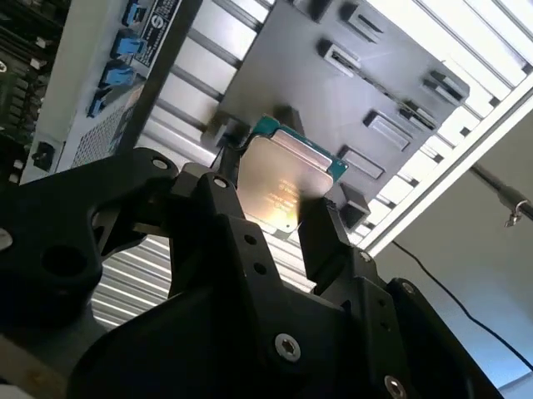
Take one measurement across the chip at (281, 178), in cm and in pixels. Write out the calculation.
True size ~ 3.6 cm
Endpoints: (241, 153), (313, 198)
Size in pixels = sqrt((313 - 241)**2 + (198 - 153)**2) = 85 px
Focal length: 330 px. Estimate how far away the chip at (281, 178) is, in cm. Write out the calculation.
Distance = focal length * true size / size in pixels = 330 * 3.6 / 85 = 14.0 cm
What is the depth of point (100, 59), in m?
0.179
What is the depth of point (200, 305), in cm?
7.3
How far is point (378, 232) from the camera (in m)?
0.450
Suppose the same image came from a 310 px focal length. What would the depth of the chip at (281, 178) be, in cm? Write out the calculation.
Distance = focal length * true size / size in pixels = 310 * 3.6 / 85 = 13.1 cm
